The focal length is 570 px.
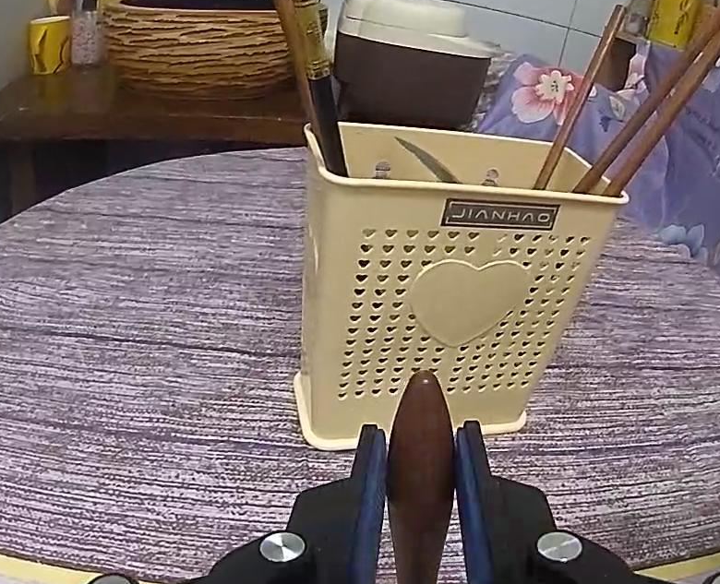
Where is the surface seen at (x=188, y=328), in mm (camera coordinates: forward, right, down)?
(363, -114, 24)

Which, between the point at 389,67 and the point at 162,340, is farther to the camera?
the point at 389,67

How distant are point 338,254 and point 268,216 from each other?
0.963 ft

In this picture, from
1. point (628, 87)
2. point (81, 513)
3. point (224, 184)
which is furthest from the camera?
point (628, 87)

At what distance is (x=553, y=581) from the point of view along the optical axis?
69 millimetres

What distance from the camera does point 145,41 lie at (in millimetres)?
725

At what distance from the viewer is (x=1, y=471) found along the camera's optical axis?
244 mm

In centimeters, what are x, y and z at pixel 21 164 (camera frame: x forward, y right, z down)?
(75.5, -53.2, -19.6)

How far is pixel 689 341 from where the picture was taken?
42.1cm

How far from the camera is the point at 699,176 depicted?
35.63 inches

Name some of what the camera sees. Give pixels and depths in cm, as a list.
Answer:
- round table (98, 341): 34.0 cm
- spoon (418, 507): 11.2 cm
- cream perforated utensil holder (455, 286): 24.7 cm
- woven basket (199, 41): 72.3 cm

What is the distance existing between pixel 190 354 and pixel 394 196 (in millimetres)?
190

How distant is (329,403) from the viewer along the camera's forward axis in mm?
280

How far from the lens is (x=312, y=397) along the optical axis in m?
0.283

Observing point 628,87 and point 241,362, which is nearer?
point 241,362

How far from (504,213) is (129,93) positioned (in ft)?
2.560

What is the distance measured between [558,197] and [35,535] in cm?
28.6

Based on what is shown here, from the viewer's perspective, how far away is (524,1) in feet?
3.792
